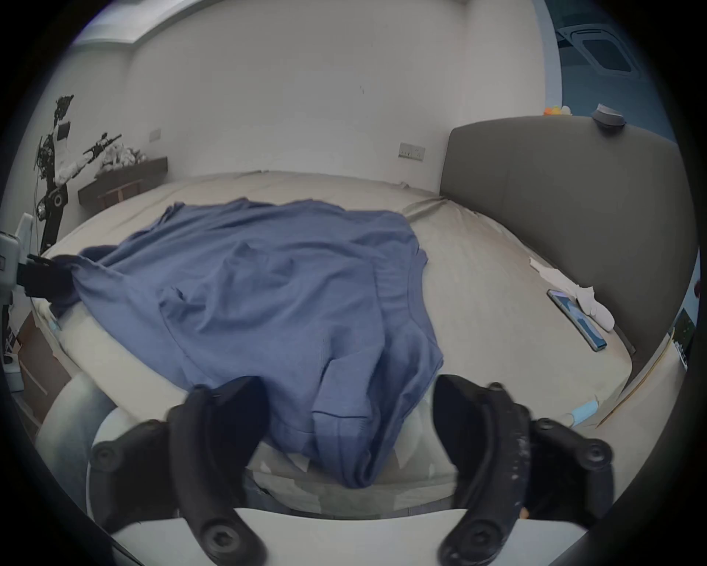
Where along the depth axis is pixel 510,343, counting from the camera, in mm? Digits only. 184
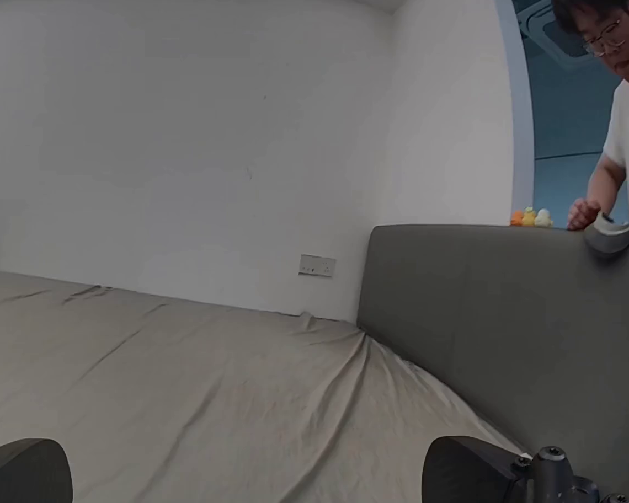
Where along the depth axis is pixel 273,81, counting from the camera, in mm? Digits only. 1420
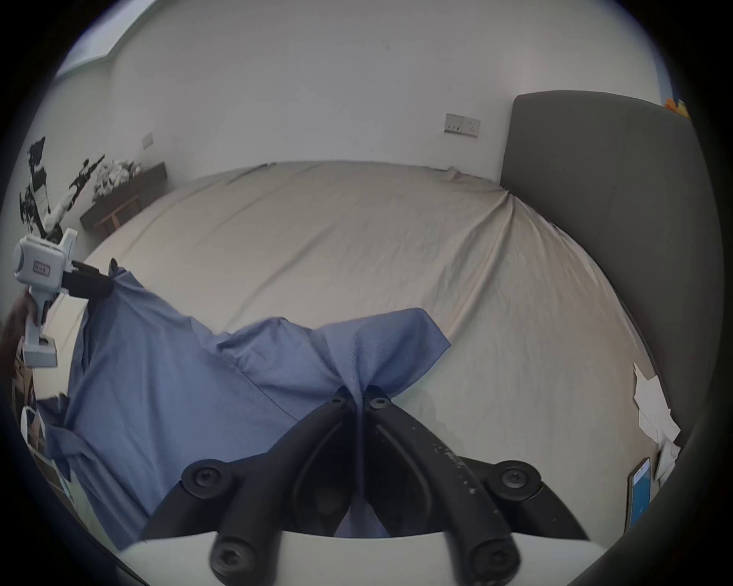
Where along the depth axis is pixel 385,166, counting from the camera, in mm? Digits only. 895
